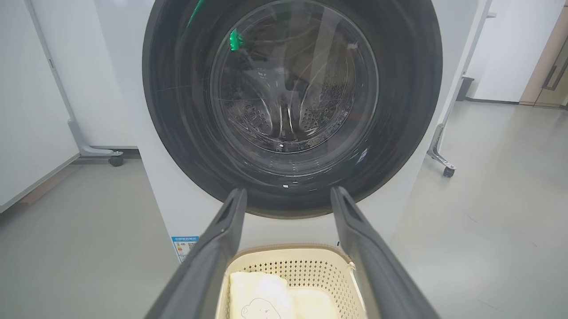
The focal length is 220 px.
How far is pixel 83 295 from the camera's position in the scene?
50.6 cm

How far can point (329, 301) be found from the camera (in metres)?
0.51

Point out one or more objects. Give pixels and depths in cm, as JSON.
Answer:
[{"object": "door", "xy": [292, 101], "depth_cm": 42.6}, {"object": "basket", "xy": [301, 270], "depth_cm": 52.3}]

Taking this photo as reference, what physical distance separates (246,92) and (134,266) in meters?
0.56

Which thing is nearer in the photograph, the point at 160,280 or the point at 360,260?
the point at 360,260

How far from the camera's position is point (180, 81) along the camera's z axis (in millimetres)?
335

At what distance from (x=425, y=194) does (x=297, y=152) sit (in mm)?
777

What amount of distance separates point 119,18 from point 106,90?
2.725 ft

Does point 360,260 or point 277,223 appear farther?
point 277,223

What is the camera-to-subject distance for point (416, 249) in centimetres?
68.5

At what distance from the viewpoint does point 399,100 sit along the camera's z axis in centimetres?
36.2

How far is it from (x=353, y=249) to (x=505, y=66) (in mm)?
3649

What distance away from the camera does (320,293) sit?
0.53m

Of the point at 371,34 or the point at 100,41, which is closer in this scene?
the point at 371,34

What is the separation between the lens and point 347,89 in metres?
0.41

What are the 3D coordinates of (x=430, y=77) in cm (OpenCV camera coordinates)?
(23.1, -14.9, 33.1)

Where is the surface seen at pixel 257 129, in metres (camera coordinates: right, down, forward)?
(-0.053, -0.086, 0.443)

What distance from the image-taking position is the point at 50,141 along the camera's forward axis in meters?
0.86
